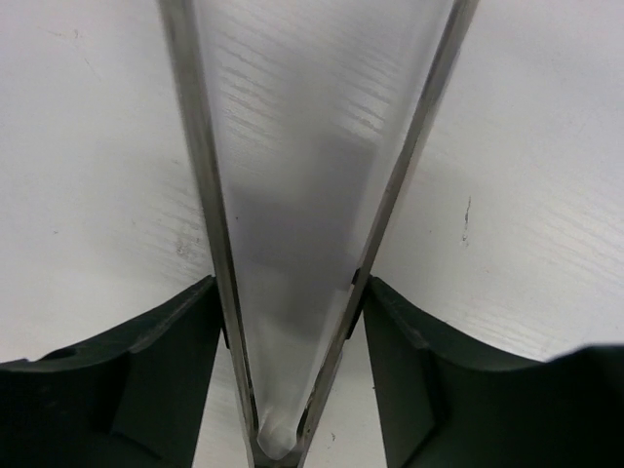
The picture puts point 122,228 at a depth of 14.2 centimeters.
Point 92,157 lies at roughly 13.3 centimeters from the camera.
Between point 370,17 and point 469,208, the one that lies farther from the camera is point 469,208.
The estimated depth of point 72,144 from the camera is 13.2 centimeters.
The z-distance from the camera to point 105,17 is 11.9 centimeters.
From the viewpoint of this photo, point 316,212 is 13.9 centimeters away.
